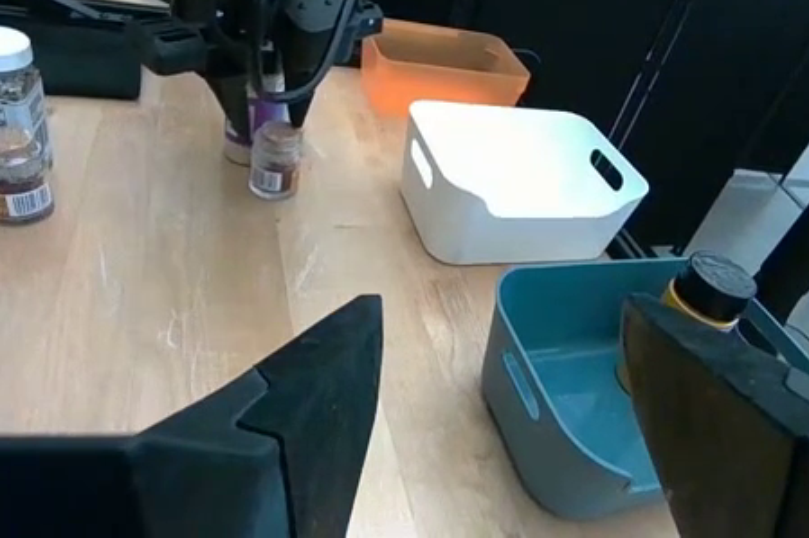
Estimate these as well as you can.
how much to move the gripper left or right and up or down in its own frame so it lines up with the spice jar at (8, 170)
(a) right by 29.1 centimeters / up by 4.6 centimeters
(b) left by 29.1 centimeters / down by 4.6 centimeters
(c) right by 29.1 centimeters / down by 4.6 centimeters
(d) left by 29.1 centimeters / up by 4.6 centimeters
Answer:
(b) left by 29.1 centimeters / down by 4.6 centimeters
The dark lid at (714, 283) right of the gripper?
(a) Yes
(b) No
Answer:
(a) Yes
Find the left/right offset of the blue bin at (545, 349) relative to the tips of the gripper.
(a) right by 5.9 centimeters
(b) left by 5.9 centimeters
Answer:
(a) right by 5.9 centimeters
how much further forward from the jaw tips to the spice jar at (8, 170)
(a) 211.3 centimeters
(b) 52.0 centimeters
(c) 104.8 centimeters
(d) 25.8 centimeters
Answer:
(d) 25.8 centimeters
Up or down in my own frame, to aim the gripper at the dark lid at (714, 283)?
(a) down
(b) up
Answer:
(a) down
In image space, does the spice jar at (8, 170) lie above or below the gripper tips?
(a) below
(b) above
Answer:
(b) above
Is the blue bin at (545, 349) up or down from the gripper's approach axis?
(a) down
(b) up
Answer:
(a) down
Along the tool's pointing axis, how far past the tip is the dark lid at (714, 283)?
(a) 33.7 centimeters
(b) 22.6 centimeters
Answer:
(b) 22.6 centimeters
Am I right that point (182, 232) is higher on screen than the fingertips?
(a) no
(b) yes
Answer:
(b) yes
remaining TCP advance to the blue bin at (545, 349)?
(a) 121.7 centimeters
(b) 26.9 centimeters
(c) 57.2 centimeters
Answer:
(b) 26.9 centimeters
